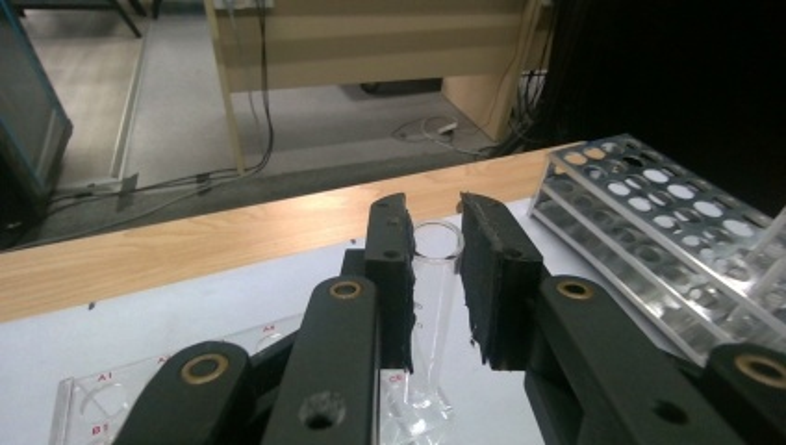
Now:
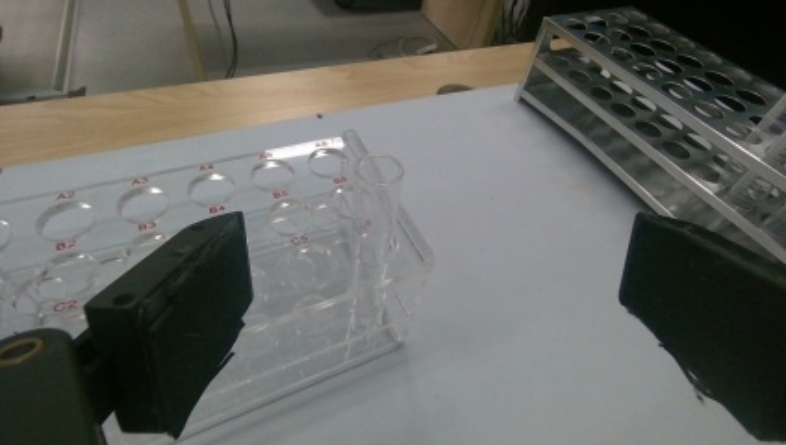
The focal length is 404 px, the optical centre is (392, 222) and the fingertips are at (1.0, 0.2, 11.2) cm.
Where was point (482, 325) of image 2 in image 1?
out of view
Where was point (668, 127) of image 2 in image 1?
[663, 253]
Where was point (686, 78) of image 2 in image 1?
[677, 211]
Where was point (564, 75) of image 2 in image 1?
[569, 200]
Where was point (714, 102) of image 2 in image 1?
[702, 235]
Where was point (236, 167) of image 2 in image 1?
[291, 325]
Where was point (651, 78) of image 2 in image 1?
[645, 211]
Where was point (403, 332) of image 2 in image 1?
out of view
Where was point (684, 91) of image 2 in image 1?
[675, 222]
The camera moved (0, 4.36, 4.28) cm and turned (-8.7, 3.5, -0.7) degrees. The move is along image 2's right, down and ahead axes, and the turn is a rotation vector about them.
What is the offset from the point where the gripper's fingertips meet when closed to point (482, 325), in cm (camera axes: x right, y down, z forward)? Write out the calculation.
Match in image 1: out of view, so can't triangulate
Depth by eye ≈ 21.2 cm
Right of the camera = (x − centre x) × depth ÷ focal length = (482 − 392) × 21.2 ÷ 404 = 4.7 cm
Down from the camera = (y − centre y) × depth ÷ focal length = (325 − 222) × 21.2 ÷ 404 = 5.4 cm
From the fingertips = (right, down, depth) − fingertips = (4.7, 5.4, 21.2) − (1.0, 0.2, 11.2) = (3.7, 5.2, 10.0) cm
Would closing now pinch that exact spot? no
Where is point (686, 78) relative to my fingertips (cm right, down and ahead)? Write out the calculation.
Match in image 1: (677, 211)
Lens distortion: small
With the camera's turn undone = (677, 211) rotated by (8.7, -3.5, 0.7) degrees = (646, 154)
Disparity in y = 154 − 78 = 76 px
Pixels from centre = 154 − 222 = -68 px
Depth = (focal length × move down − pixels from centre × move ahead) ÷ disparity = (404 × 4.36 − (-68) × 4.28) ÷ 76 = (1761.44 − (-291.04)) ÷ 76 = 2052.48 ÷ 76 = 27.0 cm
Right of the camera ≈ 19.9 cm
Down from the camera ≈ -9.7 cm
From the fingertips = (right, down, depth) − fingertips = (19.9, -9.7, 27.0) − (1.0, 0.2, 11.2) = (18.9, -9.9, 15.8) cm
Would closing now pinch that exact spot? no
